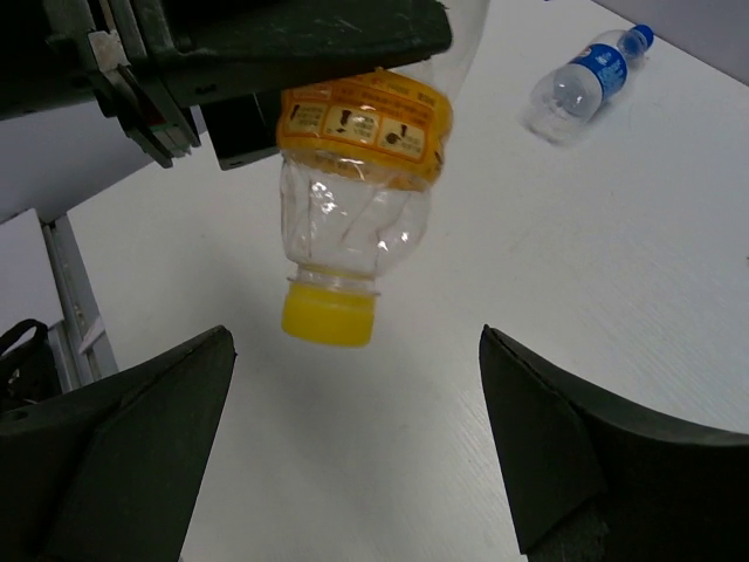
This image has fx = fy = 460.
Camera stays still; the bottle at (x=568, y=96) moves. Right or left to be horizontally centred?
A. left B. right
A.

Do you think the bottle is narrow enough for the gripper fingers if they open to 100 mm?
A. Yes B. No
A.

